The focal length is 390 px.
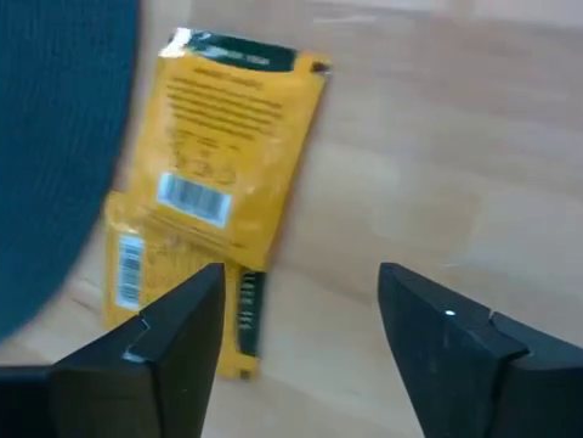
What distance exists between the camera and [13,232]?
7.34 inches

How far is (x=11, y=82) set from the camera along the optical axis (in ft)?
0.578

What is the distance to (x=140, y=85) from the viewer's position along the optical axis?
0.155 m

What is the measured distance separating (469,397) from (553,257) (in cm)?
6.5

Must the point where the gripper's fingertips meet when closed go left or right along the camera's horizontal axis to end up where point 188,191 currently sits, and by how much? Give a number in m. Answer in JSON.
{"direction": "left", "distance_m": 0.043}

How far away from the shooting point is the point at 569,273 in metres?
0.113

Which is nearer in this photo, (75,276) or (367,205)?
(367,205)

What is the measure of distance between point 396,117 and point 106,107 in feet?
0.379

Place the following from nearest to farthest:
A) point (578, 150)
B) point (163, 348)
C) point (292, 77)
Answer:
point (163, 348)
point (578, 150)
point (292, 77)

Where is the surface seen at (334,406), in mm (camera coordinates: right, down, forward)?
(15, 67, 142)

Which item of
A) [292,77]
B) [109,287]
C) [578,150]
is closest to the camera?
[578,150]

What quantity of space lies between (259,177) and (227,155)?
14mm

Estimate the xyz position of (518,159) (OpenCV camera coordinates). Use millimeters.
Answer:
(64, -17, 114)

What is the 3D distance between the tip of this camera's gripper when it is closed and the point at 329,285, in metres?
0.029

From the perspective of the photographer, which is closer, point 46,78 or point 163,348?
point 163,348

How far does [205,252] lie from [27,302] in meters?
0.112

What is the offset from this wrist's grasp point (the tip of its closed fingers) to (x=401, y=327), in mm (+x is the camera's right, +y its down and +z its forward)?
(20, 8, -16)

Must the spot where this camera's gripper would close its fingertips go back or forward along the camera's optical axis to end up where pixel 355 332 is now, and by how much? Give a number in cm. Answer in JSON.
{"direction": "forward", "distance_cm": 2.7}

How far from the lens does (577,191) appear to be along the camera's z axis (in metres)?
0.111

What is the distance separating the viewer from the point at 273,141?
0.132 meters

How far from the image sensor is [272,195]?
0.135m

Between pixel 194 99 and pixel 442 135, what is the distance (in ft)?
0.277

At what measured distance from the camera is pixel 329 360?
141mm

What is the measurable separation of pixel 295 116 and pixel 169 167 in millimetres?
52

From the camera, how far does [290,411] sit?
0.486 feet

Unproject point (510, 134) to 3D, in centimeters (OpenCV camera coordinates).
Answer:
(6.2, -2.4, 11.4)

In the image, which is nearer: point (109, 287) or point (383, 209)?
point (383, 209)
